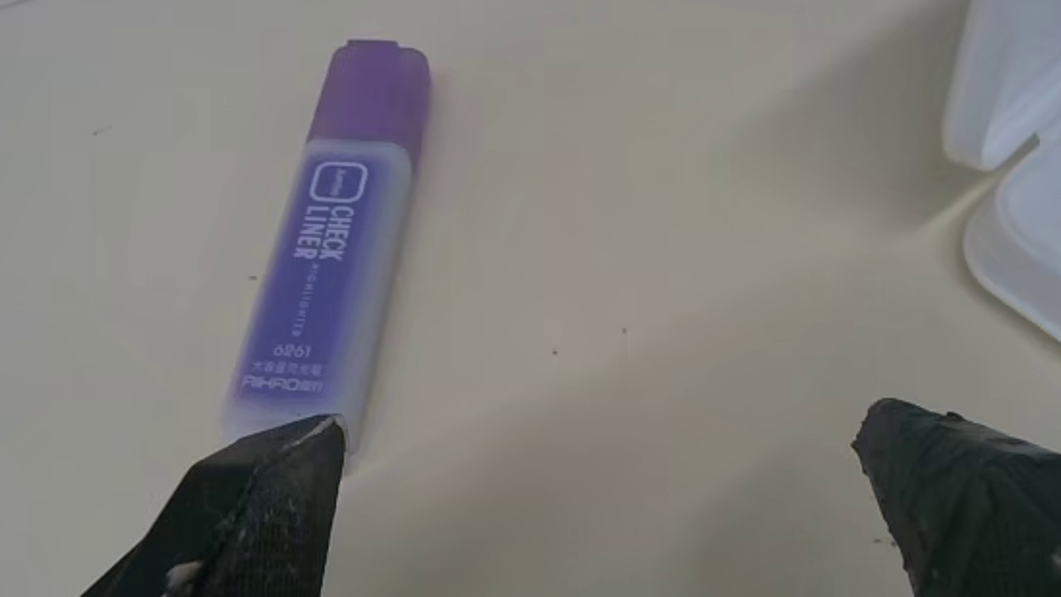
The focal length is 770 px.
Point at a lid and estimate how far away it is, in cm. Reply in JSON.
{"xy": [375, 91], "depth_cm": 18.6}
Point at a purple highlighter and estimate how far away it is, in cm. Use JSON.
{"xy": [310, 346], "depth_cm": 15.0}
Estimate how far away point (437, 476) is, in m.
0.152
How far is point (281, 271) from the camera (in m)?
0.159
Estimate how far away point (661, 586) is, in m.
0.136
